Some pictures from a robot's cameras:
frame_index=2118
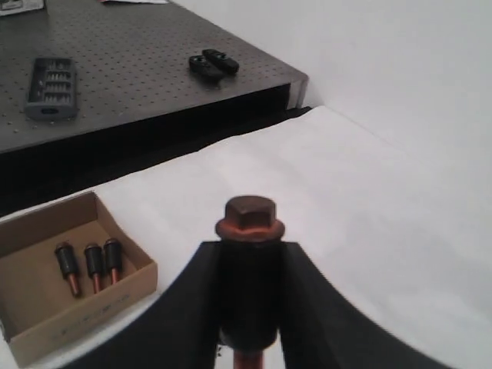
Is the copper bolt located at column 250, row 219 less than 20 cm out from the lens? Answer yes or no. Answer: Yes
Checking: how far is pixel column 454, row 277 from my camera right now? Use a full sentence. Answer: From the lens, pixel column 454, row 277 is about 52.3 cm away.
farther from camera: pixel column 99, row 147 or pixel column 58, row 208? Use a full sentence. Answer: Of pixel column 99, row 147 and pixel column 58, row 208, the camera is farther from pixel column 99, row 147.
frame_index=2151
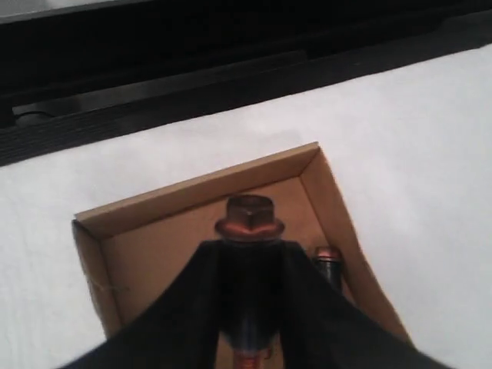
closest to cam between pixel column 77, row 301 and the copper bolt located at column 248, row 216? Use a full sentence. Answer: Of pixel column 77, row 301 and the copper bolt located at column 248, row 216, the camera is closer to the copper bolt located at column 248, row 216.
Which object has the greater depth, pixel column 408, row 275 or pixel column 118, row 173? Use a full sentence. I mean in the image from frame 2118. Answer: Of the two, pixel column 408, row 275 and pixel column 118, row 173, the farther is pixel column 118, row 173.
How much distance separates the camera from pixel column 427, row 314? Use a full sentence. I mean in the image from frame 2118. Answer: Looking through the camera, pixel column 427, row 314 is about 47.2 cm away.
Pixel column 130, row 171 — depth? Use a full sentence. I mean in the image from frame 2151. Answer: The camera depth at pixel column 130, row 171 is 30.4 cm.
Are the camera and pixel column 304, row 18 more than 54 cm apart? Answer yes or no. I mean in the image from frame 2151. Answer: No
